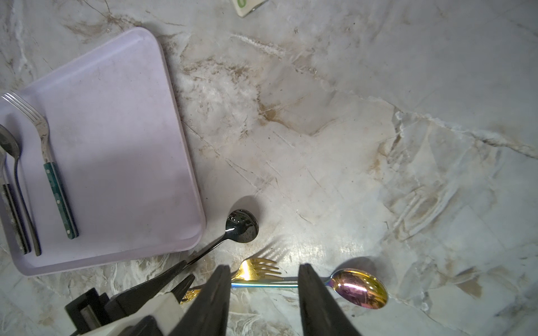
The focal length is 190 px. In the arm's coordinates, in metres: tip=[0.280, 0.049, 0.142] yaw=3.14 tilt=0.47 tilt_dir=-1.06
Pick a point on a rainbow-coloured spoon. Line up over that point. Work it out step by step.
Rainbow-coloured spoon: at (360, 287)
Spot straight below the gripper: (294, 207)
Offset right in the image ≈ 0.070 m
Offset up in the image ≈ -0.069 m
Image right, in the arm's axes = (cos(yaw), sin(yaw)) = (cos(3.14), sin(3.14)) = (-1.000, 0.002)
Image up, in the arm's axes = (-sin(yaw), cos(yaw)) = (-0.002, -1.000)
Move = offset right × image right + offset up × image up = 0.070 × (-1.000, 0.002) + (-0.069) × (-0.002, -1.000) = (-0.070, 0.069) m
Goal = tip + move = (0.280, 0.049) + (-0.070, 0.069) = (0.210, 0.118) m
Distance to move = √((-0.070)² + 0.069²) = 0.098 m
Already lined up (within 0.02 m)? 0.098 ≥ 0.02, so no
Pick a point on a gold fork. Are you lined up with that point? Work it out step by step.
Gold fork: at (255, 270)
Spot straight below the gripper: (294, 207)
Offset right in the image ≈ -0.047 m
Offset up in the image ≈ -0.078 m
Image right, in the arm's axes = (cos(yaw), sin(yaw)) = (cos(3.14), sin(3.14)) = (-1.000, 0.002)
Image up, in the arm's axes = (-sin(yaw), cos(yaw)) = (-0.002, -1.000)
Move = offset right × image right + offset up × image up = -0.047 × (-1.000, 0.002) + (-0.078) × (-0.002, -1.000) = (0.047, 0.078) m
Goal = tip + move = (0.280, 0.049) + (0.047, 0.078) = (0.327, 0.127) m
Distance to move = √(0.047² + 0.078²) = 0.091 m
Lined up (within 0.02 m)? 0.091 ≥ 0.02, so no
